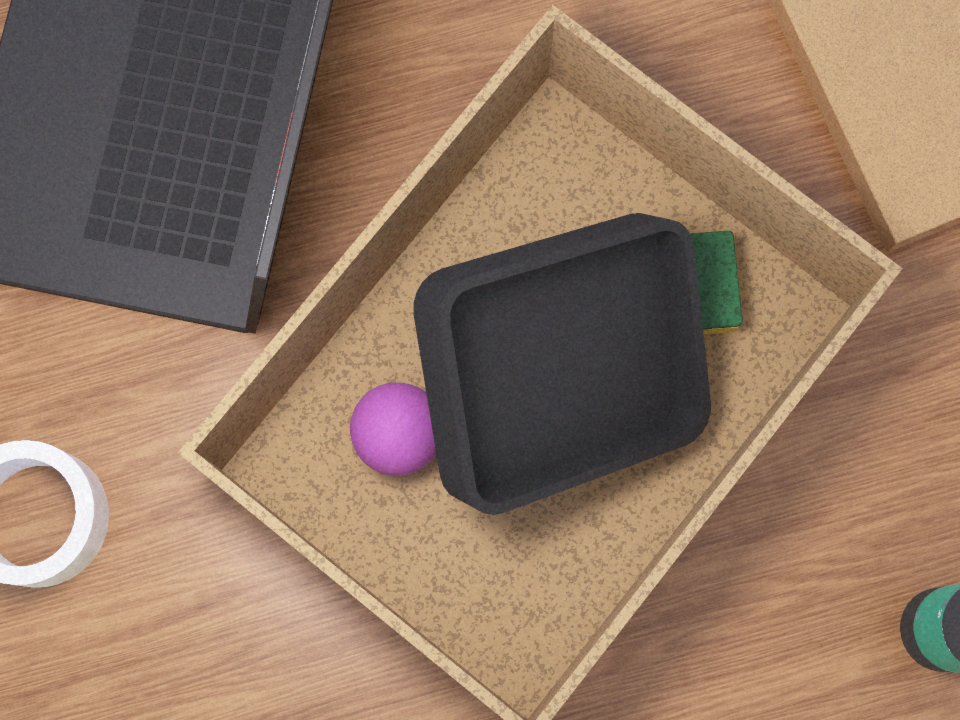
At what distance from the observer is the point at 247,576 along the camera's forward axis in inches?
48.22

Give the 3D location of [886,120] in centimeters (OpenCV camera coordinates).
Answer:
(30.0, -17.7, 124.9)

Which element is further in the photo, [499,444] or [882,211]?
[882,211]

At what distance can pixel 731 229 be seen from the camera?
1.264 meters

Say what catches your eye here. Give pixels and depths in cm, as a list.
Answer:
- tray [563, 360]: 117.6 cm

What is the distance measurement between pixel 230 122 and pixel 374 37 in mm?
129

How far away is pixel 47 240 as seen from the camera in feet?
4.123

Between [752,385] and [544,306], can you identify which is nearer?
[544,306]

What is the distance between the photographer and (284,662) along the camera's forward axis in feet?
3.983

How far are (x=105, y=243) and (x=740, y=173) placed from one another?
1.535ft

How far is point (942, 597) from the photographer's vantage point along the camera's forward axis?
1128mm

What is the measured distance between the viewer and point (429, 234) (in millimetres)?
1265

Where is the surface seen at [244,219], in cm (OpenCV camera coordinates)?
(-17.5, -10.4, 125.9)

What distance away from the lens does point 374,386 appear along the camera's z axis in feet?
4.086

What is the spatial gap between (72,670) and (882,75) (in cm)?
73.4

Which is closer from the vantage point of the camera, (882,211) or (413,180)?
(413,180)

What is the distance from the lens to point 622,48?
4.240 ft

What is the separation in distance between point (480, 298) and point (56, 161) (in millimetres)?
361
